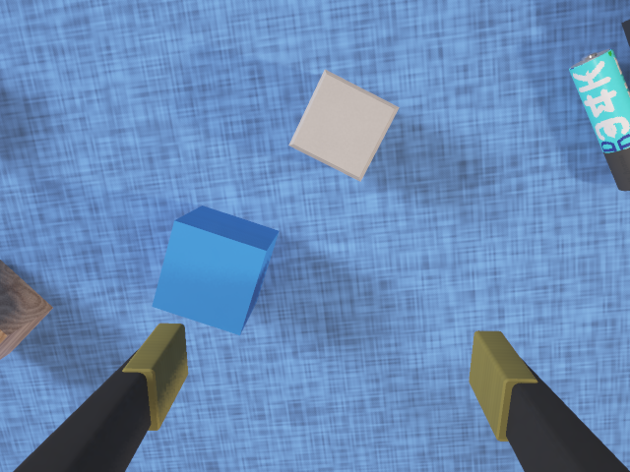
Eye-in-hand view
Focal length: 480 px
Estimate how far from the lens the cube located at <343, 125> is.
0.160 metres
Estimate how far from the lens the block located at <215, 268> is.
0.168 metres
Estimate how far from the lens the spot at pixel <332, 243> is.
0.198 metres
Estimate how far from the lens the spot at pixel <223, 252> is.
0.166 metres
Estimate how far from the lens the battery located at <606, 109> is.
0.168 metres
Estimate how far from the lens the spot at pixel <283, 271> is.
0.201 metres
